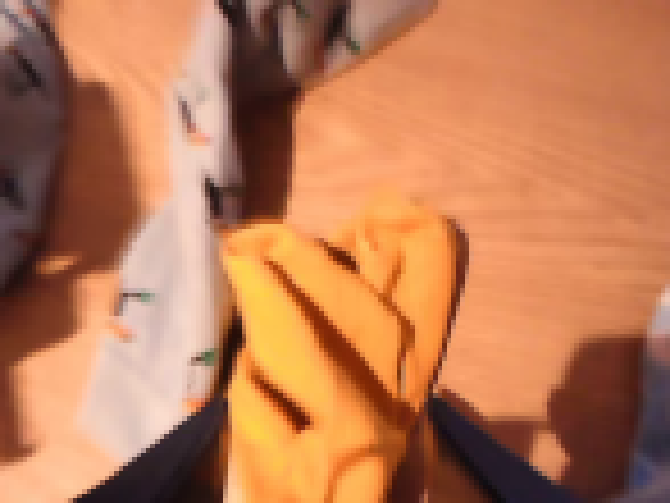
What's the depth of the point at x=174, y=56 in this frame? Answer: 32.7cm.
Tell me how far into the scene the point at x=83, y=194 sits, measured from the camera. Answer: 30.7cm.
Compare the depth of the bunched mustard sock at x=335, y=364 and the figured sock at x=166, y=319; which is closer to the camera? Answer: The bunched mustard sock.
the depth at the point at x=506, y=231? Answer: 27.6cm.
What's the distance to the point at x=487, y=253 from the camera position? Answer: 27.4cm.
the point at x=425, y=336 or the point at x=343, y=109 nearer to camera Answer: The point at x=425, y=336.
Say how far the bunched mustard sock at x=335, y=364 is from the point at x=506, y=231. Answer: 10.0cm.
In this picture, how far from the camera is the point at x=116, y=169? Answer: 30.9cm.
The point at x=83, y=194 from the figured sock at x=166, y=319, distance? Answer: 8.4cm.
